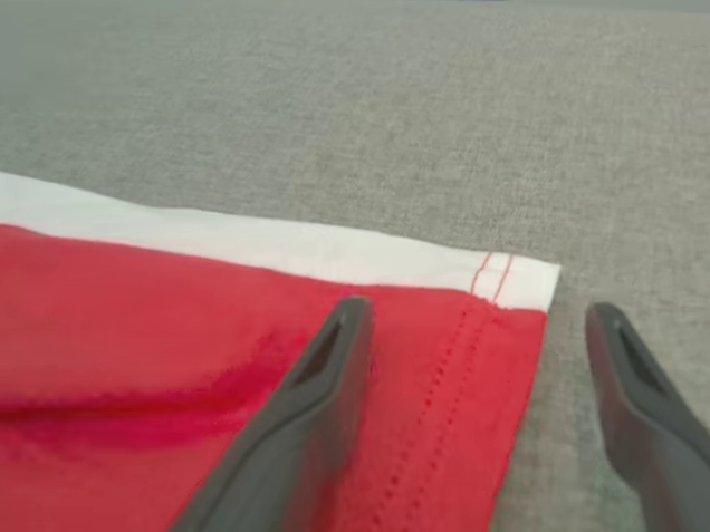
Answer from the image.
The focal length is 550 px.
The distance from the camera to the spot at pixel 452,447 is 10 cm.
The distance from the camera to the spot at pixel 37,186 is 19 cm.
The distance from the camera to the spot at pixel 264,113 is 20 cm.
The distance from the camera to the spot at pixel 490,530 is 9 cm.
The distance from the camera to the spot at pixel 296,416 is 8 cm.
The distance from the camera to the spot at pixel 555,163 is 15 cm.
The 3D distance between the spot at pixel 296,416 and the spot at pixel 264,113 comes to 14 cm.
